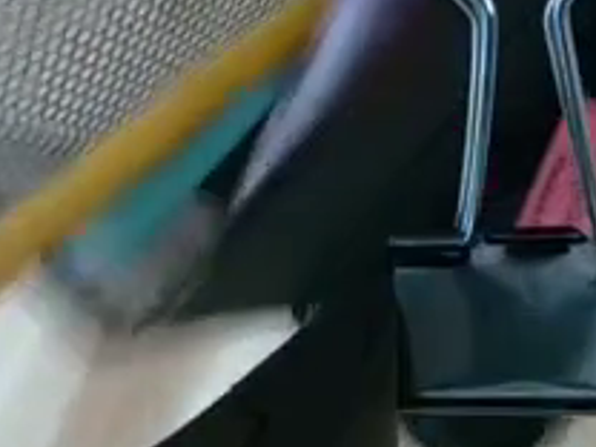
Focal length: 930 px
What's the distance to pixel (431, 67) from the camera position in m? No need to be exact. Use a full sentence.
The depth of pixel (431, 67) is 0.13 meters.

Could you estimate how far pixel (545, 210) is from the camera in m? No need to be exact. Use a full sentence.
The depth of pixel (545, 210) is 0.19 meters.

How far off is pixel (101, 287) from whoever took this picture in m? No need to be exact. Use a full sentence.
Pixel (101, 287) is at a depth of 0.13 meters.

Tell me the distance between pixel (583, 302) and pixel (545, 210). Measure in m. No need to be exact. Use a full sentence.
Pixel (583, 302) and pixel (545, 210) sit about 0.09 meters from each other.

